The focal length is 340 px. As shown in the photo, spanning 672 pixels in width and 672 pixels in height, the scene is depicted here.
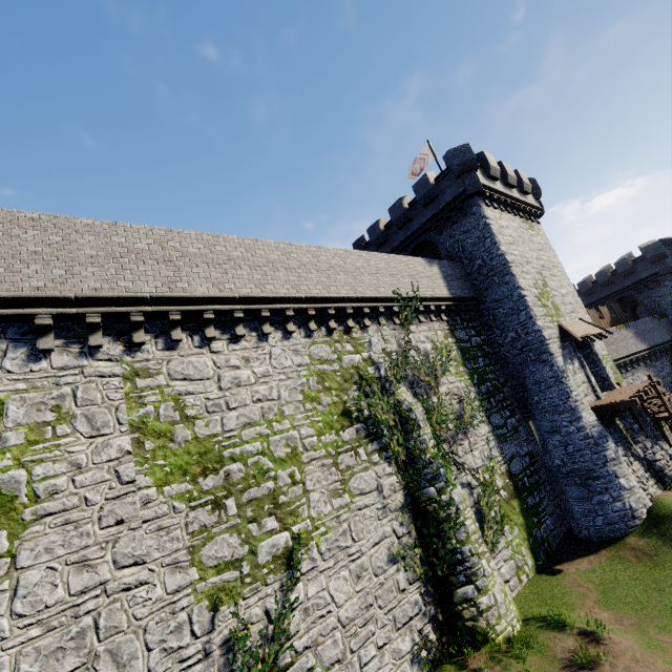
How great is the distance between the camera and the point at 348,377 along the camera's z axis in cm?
1349

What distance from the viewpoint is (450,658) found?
10992mm

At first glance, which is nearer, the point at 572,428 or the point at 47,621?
the point at 47,621

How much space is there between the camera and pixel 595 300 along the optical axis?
39438mm

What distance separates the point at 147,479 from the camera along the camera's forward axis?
850cm

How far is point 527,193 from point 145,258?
89.3 ft

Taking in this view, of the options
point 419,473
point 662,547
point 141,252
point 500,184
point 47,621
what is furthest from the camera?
point 500,184

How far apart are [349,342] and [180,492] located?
26.6ft

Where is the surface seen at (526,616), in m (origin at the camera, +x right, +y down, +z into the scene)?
(6.97, 10.27, 12.29)

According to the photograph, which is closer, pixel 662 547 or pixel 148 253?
pixel 148 253

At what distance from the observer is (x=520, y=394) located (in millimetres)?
19844

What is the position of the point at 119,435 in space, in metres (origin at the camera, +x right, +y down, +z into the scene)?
(-5.50, 2.52, 8.52)

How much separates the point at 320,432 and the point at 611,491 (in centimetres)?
1510

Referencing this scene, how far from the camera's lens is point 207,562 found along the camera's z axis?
855 centimetres

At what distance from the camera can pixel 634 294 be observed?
3562 centimetres

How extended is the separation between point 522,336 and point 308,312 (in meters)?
13.5

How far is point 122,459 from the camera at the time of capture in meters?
8.37

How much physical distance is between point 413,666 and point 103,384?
1251 cm

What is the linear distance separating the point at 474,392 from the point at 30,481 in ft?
58.0

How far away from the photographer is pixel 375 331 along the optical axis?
15.5 metres

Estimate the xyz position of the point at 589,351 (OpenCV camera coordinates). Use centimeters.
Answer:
(1687, 101, 2236)

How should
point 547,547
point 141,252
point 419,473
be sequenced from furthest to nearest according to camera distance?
1. point 547,547
2. point 419,473
3. point 141,252
